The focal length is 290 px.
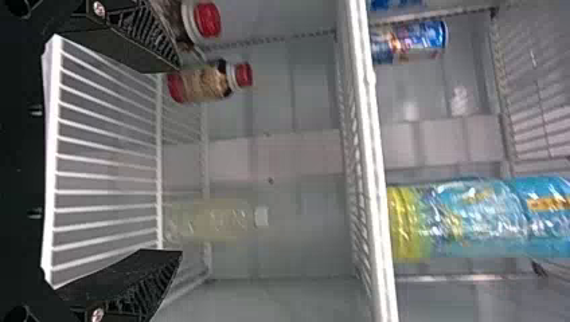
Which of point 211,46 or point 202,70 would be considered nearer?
point 202,70

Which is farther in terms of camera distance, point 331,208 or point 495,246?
point 331,208

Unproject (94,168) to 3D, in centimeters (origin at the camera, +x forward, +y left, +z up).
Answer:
(57.9, 38.9, -1.7)

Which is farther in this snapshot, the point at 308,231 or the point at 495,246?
the point at 308,231

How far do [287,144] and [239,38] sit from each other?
8.97 inches

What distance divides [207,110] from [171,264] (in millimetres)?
499

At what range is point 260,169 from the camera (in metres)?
0.571

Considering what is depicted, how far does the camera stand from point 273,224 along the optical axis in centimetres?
57.2

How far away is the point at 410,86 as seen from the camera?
22.06 inches

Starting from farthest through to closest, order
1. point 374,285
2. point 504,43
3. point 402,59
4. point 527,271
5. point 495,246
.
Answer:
point 504,43 > point 527,271 > point 402,59 > point 495,246 > point 374,285

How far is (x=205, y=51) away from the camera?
60.4 centimetres

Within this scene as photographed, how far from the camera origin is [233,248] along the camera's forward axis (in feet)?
1.889

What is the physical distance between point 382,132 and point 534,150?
0.243 metres

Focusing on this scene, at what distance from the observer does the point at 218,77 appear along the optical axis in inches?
17.22

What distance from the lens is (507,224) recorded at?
0.223 meters

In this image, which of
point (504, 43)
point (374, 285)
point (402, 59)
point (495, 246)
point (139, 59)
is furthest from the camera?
point (504, 43)

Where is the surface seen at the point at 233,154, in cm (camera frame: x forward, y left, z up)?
(58.2, 11.2, 1.0)

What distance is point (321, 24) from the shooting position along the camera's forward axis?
0.546 metres

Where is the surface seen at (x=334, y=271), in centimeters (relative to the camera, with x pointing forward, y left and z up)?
(52.9, -8.1, -20.4)

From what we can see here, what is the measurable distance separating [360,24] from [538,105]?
0.427 m

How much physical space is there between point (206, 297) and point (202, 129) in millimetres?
313

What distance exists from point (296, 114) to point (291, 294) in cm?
33.3

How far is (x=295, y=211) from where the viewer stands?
0.571 metres
